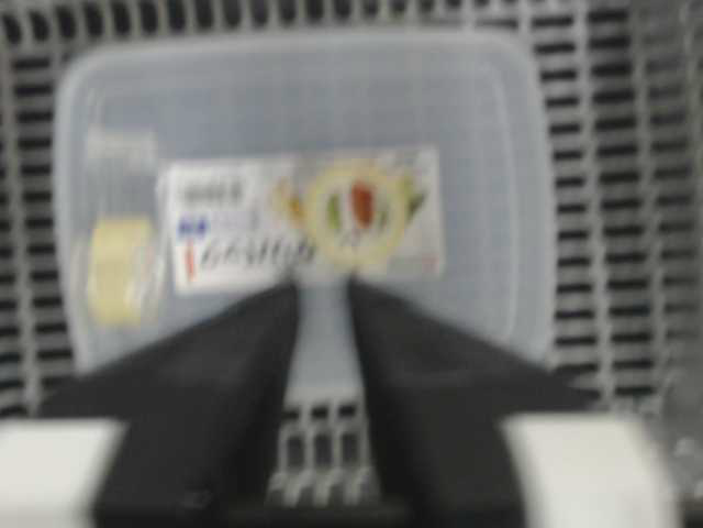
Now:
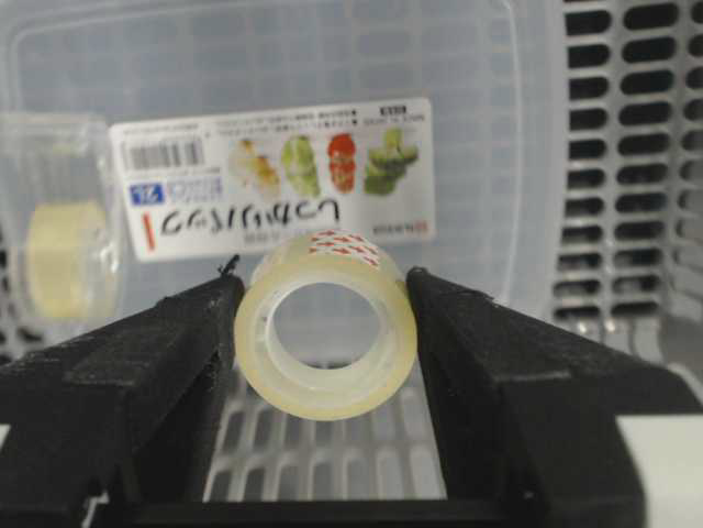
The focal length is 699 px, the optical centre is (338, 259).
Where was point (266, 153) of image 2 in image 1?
[298, 194]
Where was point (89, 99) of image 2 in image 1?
[155, 144]
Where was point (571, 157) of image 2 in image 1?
[558, 245]
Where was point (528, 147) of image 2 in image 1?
[519, 196]
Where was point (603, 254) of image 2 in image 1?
[593, 336]
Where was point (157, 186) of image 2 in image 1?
[203, 219]
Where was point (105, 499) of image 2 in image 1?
on the gripper
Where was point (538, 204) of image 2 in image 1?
[530, 246]
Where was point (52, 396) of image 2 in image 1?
on the gripper
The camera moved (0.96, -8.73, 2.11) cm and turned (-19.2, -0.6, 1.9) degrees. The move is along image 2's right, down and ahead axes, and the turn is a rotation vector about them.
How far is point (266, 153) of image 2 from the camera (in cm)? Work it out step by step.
Same point in image 1: (298, 194)
Lens distortion: small
Without the rotation = (298, 194) rotated by (19.2, 0.6, -1.9) degrees = (296, -58)
Shift in y = -58 - 153 = -211 px
Pixels from centre = -58 - 259 = -317 px
Depth = (focal length * move down - pixels from centre * move ahead) / shift = (699 * (-8.73) - (-317) * 2.11) / (-211) = (-6102.27 - (-668.87)) / (-211) = -5433.4 / (-211) = 25.8 cm
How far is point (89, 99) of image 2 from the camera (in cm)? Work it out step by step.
Same point in image 1: (155, 144)
Lens distortion: small
Without the rotation = (155, 144) rotated by (19.2, 0.6, -1.9) degrees = (133, -113)
Shift in y = -113 - 99 = -212 px
Pixels from centre = -113 - 259 = -372 px
Depth = (focal length * move down - pixels from centre * move ahead) / shift = (699 * (-8.73) - (-372) * 2.11) / (-212) = (-6102.27 - (-784.92)) / (-212) = -5317.35 / (-212) = 25.1 cm
